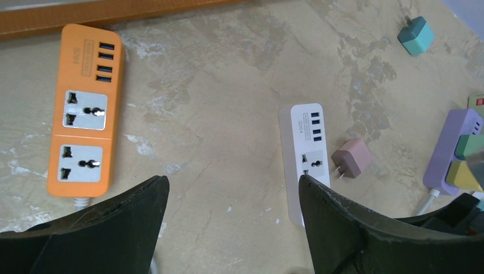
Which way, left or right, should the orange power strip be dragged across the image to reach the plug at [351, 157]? Right
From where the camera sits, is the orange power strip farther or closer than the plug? Closer
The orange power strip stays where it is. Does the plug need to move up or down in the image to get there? Up
